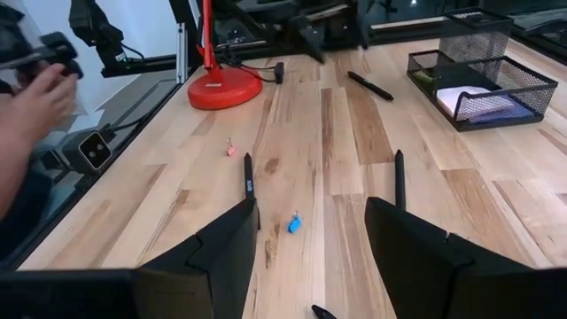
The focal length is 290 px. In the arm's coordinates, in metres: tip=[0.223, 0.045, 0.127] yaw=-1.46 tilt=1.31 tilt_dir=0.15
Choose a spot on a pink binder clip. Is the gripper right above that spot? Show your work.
Pink binder clip: at (230, 149)
Where the gripper would land: below the image
Offset right in the image: about -0.119 m
Offset up in the image: about 0.271 m
Image right, in the arm's axes = (cos(yaw), sin(yaw)) = (cos(-1.46), sin(-1.46)) = (0.111, -0.994)
Image up, in the arm's axes = (-sin(yaw), cos(yaw)) = (0.994, 0.111)
Move = offset right * image right + offset up * image up = -0.119 * (0.111, -0.994) + 0.271 * (0.994, 0.111) = (0.256, 0.148) m
Goal = tip + move = (0.223, 0.045) + (0.256, 0.148) = (0.479, 0.193) m
Distance to move = sqrt(0.256^2 + 0.148^2) = 0.296 m
Lined up (within 0.02 m)? 0.296 >= 0.02, so no
